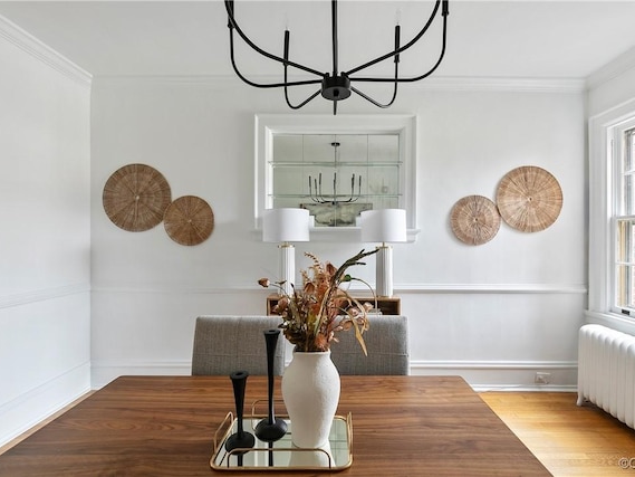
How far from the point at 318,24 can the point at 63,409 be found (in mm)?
3150

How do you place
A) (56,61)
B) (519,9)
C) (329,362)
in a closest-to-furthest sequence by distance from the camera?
(329,362) < (519,9) < (56,61)

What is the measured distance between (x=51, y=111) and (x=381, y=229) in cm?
244

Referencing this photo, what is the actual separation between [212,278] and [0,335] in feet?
4.41

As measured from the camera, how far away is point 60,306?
9.76ft

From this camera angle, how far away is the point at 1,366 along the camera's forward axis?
8.05 ft

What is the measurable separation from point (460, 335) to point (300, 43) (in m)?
2.49

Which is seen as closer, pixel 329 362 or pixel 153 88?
pixel 329 362

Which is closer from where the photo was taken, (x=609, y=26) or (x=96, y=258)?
(x=609, y=26)

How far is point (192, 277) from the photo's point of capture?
329 centimetres

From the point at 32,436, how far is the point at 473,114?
331 centimetres

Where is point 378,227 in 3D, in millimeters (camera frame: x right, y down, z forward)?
(428, -77, 2778)

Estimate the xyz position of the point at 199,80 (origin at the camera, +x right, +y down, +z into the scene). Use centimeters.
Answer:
(-94, -126, 326)

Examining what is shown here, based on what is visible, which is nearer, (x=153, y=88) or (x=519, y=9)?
(x=519, y=9)

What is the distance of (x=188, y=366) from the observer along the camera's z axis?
10.8 ft

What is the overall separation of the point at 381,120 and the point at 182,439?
108 inches

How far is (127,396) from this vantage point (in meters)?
1.41

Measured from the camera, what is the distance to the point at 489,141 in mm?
3212

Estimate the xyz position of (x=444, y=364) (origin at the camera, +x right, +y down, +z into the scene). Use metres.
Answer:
(1.03, 1.02, 3.21)

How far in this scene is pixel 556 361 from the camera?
3.19m

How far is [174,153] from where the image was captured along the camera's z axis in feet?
10.8

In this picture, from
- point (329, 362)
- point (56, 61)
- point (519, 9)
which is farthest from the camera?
point (56, 61)

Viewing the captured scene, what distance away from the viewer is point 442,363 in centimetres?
322
